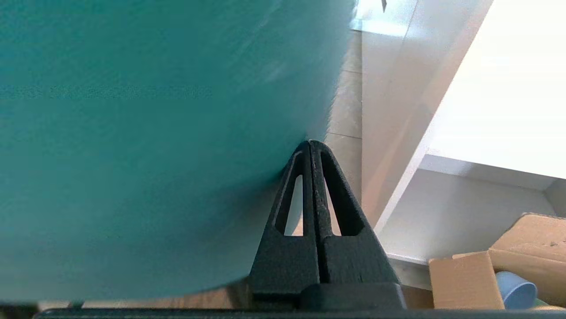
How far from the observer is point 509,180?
83.3 cm

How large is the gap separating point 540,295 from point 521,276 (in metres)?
0.061

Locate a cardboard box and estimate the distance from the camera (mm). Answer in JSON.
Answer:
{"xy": [464, 283], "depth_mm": 601}

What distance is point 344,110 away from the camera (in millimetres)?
1328

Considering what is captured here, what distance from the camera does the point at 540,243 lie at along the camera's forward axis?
20.15 inches

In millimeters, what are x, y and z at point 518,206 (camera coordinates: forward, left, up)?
(820, -663, -126)

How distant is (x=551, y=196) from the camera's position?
80.7 cm

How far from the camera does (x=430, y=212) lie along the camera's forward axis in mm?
796

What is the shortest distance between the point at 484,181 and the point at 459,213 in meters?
0.167

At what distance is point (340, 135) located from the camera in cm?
119.0

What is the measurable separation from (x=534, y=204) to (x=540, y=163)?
1.687 feet

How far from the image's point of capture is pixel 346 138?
1.177 m

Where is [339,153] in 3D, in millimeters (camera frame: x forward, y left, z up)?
(1108, -200, 33)

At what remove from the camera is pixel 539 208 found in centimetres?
81.4

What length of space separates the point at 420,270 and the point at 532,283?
0.737ft
